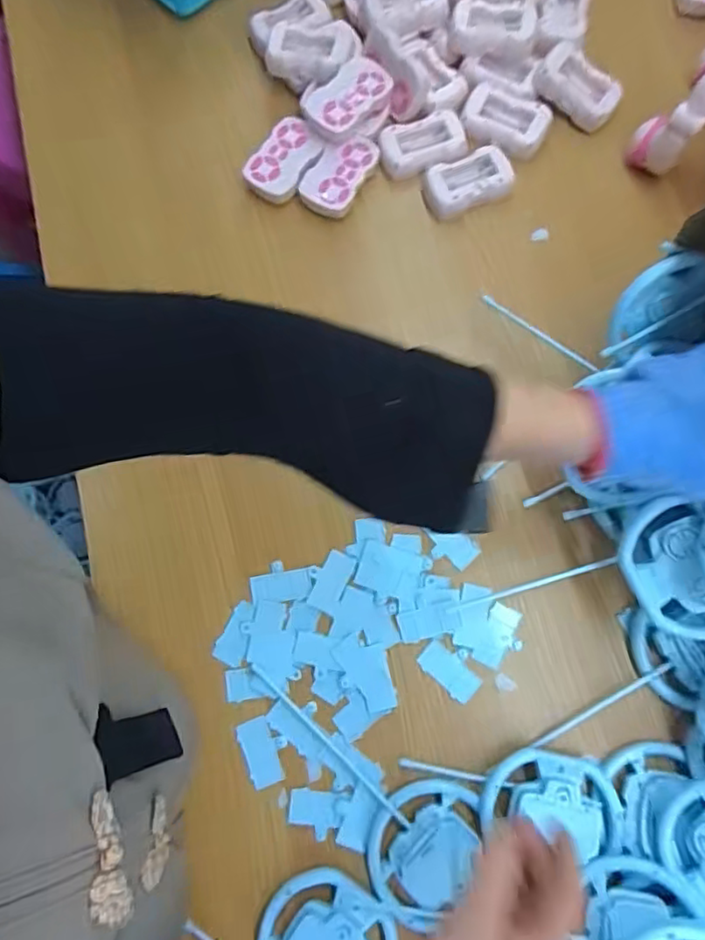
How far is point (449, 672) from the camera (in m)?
0.517
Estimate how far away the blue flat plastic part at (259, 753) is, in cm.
51.1
